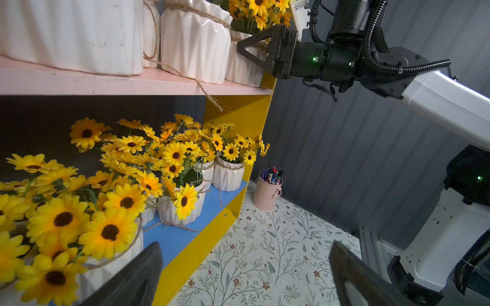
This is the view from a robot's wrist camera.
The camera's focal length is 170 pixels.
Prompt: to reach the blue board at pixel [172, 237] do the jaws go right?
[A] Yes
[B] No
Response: [B] No

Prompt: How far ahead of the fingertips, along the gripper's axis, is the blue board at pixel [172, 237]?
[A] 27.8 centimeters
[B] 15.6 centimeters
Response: [B] 15.6 centimeters

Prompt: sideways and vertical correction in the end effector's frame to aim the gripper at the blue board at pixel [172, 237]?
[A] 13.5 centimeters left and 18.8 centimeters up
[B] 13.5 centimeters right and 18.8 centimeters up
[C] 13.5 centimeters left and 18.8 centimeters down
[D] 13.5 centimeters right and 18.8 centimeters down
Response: [C] 13.5 centimeters left and 18.8 centimeters down

